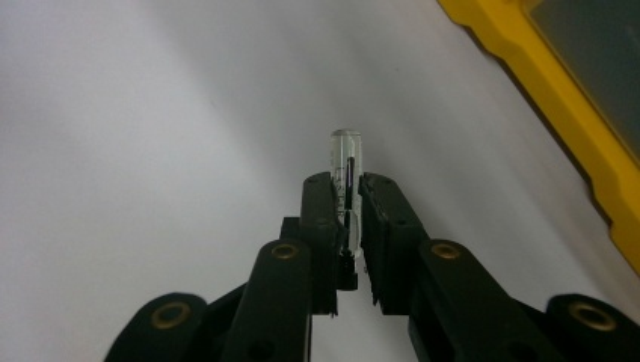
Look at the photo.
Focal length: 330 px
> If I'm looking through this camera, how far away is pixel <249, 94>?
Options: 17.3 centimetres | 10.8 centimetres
17.3 centimetres
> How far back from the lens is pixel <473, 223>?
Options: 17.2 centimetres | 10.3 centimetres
17.2 centimetres
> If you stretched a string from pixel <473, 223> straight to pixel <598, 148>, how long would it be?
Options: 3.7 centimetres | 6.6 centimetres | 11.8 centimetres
6.6 centimetres
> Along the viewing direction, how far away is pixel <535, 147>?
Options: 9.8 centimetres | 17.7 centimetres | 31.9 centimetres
17.7 centimetres
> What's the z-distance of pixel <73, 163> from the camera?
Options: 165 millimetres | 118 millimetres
165 millimetres
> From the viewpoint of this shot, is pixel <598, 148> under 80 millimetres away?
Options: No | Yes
No
